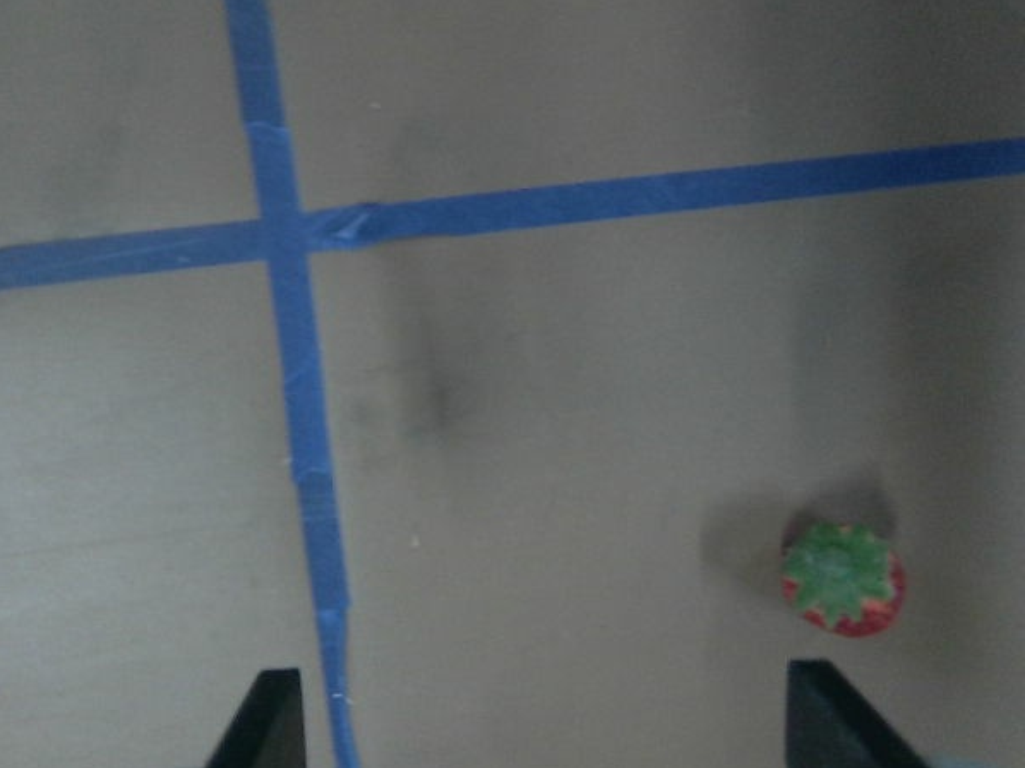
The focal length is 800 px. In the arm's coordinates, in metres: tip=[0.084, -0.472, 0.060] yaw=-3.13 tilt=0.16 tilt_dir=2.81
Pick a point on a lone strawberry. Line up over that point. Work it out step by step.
Lone strawberry: pixel (840, 576)
Spot straight below the gripper: (488, 564)
Error right in the image ~ 0.091 m
Error up in the image ~ -0.001 m
Image right, in the arm's axes = (cos(yaw), sin(yaw)) = (cos(-3.13), sin(-3.13)) = (-1.000, -0.012)
Image up, in the arm's axes = (-sin(yaw), cos(yaw)) = (0.012, -1.000)
Move = error right * image right + error up * image up = 0.091 * (-1.000, -0.012) + (-0.001) * (0.012, -1.000) = (-0.091, 0.000) m
Target = tip + move = (0.084, -0.472) + (-0.091, 0.000) = (-0.007, -0.472) m
Length of the move = sqrt((-0.091)**2 + 0.000**2) = 0.091 m
Lined up already (within 0.02 m)? 0.091 >= 0.02, so no
